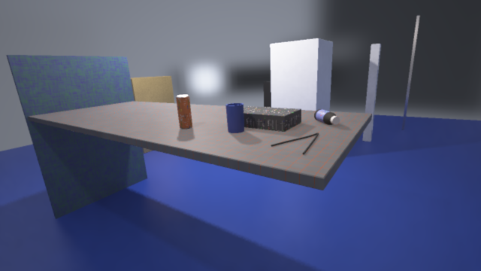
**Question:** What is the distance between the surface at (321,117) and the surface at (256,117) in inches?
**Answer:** 10

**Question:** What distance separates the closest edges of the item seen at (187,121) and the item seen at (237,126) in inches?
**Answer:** 7

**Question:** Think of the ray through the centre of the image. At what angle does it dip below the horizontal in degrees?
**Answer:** 15

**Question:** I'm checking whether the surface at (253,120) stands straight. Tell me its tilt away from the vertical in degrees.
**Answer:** 0

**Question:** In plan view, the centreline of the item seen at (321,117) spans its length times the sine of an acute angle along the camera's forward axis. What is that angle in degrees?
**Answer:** 80

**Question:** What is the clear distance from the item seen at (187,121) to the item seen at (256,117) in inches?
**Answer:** 6

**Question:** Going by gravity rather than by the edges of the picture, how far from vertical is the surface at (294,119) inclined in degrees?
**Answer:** 0

